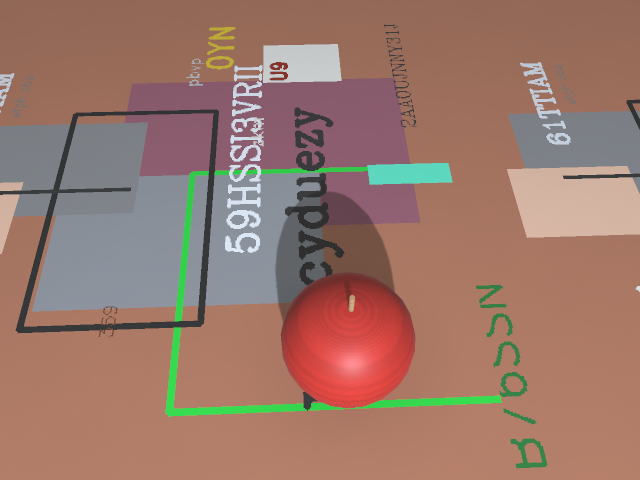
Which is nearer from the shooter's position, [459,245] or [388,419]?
[388,419]

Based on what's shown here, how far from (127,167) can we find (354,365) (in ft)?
0.701

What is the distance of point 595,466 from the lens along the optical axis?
0.286 m

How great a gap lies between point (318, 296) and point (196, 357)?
0.083 m

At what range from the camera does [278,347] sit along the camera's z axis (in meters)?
0.319

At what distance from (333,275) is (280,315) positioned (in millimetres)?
57

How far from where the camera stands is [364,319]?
0.264 metres

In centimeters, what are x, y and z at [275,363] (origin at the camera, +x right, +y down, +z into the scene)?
(-2.3, 6.3, 31.4)

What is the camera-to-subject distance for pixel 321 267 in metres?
0.348

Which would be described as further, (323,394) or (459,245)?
(459,245)

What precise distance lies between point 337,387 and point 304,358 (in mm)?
19

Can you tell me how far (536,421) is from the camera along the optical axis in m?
0.298

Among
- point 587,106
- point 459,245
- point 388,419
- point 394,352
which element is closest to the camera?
point 394,352

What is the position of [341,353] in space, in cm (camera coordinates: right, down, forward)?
(0.9, 4.8, 26.0)

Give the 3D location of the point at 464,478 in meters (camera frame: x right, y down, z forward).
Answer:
(0.067, 0.110, 0.282)

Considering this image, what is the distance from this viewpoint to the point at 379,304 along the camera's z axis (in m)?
0.270

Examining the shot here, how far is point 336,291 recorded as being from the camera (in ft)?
0.896

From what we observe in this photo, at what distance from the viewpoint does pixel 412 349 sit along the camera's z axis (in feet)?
0.911

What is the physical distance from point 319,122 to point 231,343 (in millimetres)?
171

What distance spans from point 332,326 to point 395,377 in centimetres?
3.7

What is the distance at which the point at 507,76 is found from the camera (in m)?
0.444

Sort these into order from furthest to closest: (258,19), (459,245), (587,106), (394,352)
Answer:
(258,19) > (587,106) > (459,245) > (394,352)

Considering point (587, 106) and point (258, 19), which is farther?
point (258, 19)
